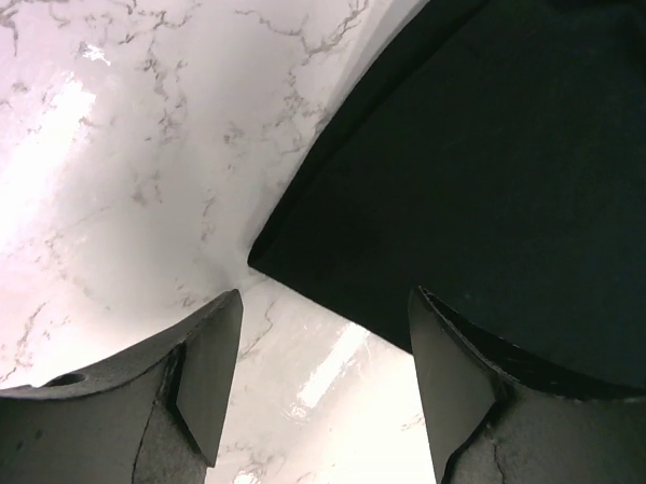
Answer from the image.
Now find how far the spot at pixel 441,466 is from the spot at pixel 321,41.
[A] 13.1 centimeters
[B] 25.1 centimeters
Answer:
[A] 13.1 centimeters
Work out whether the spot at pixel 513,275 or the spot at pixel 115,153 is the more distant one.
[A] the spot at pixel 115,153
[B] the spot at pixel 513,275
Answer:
[B] the spot at pixel 513,275
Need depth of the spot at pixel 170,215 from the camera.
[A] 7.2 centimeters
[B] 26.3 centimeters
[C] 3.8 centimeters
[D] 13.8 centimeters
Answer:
[D] 13.8 centimeters
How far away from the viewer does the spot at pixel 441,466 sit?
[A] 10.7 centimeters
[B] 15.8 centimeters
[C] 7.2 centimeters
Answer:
[A] 10.7 centimeters
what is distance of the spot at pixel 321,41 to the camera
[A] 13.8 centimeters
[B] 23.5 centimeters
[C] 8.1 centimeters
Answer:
[A] 13.8 centimeters
